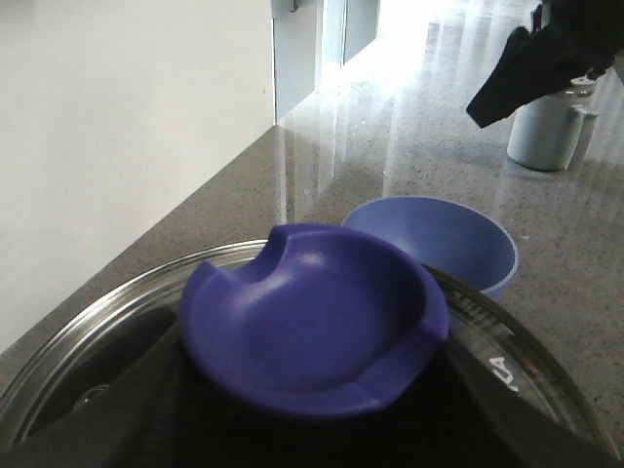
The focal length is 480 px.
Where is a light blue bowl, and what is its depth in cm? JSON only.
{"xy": [445, 234], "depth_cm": 47.3}
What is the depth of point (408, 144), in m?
0.74
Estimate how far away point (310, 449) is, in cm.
12.3
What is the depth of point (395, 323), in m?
0.12
